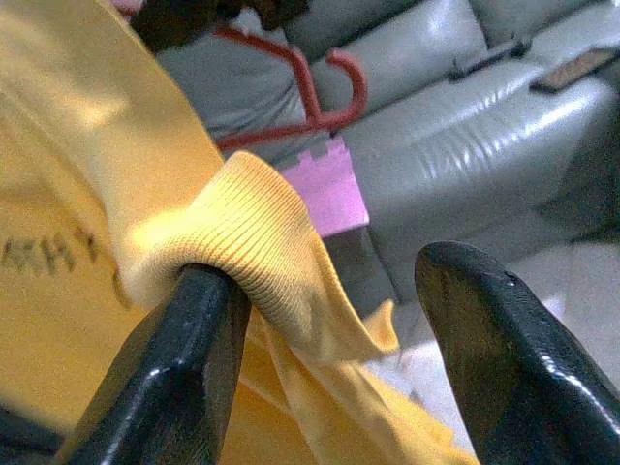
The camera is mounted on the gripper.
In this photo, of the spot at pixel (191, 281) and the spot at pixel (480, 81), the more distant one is the spot at pixel (480, 81).
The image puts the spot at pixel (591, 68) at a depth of 82.7 centimeters.
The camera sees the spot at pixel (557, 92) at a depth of 83.2 centimeters.
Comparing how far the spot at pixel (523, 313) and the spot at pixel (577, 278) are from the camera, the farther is the spot at pixel (577, 278).
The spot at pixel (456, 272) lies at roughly 8.0 centimeters from the camera.
